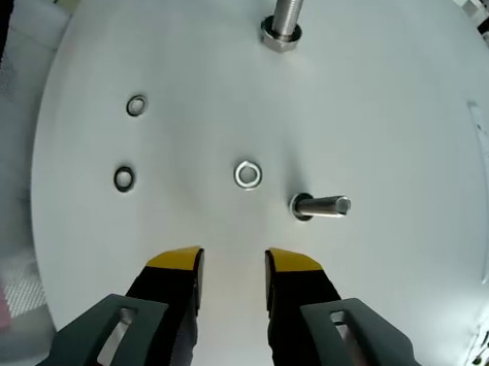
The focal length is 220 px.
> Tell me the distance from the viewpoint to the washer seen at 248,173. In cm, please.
14.6 cm
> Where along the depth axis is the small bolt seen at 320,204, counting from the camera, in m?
0.105 m
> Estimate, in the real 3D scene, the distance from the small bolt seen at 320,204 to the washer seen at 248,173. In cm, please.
5.5 cm
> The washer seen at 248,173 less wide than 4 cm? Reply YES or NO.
YES
